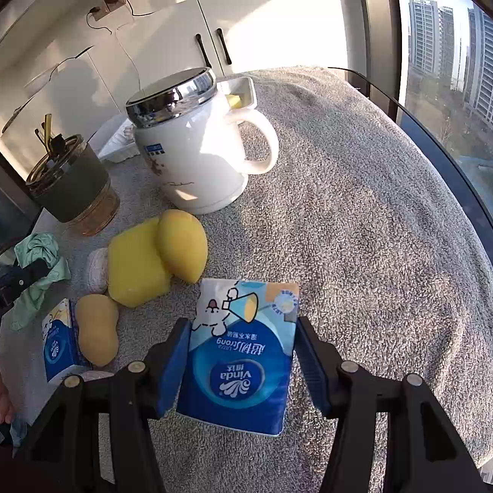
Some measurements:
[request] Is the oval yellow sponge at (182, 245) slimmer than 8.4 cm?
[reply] Yes
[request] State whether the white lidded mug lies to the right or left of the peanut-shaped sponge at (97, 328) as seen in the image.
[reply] right
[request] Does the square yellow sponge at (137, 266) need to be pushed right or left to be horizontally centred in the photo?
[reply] right
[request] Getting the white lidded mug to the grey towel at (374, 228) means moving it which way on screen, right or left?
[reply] right
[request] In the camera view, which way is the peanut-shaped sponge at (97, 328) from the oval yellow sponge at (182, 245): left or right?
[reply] left
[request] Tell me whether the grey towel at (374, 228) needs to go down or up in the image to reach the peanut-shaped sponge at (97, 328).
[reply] down
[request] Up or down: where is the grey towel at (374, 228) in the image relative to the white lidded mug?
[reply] down
